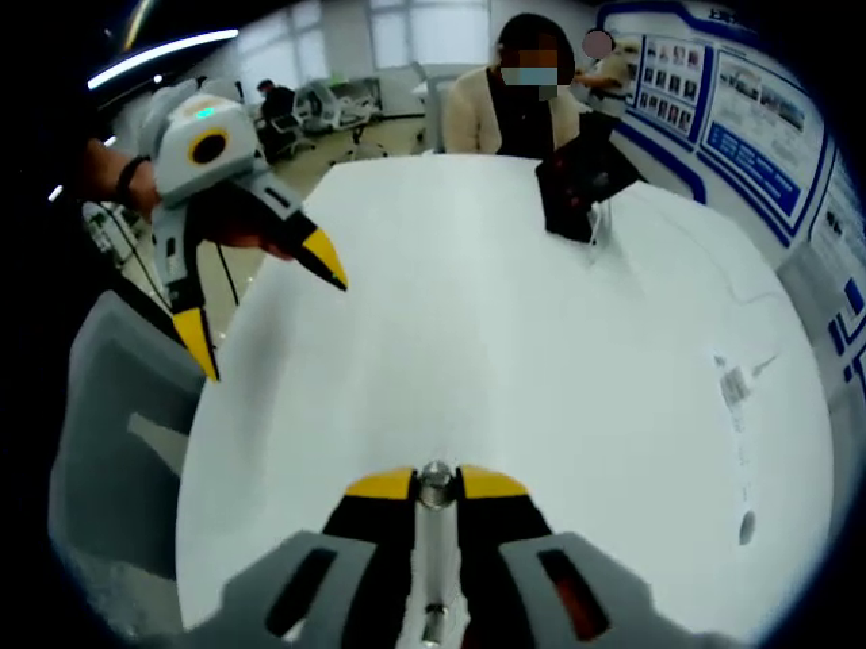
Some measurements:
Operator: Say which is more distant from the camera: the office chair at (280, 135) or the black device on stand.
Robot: The office chair.
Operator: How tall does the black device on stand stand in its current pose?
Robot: 0.109 metres.
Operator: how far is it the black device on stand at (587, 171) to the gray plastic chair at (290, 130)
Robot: 3.807 metres.
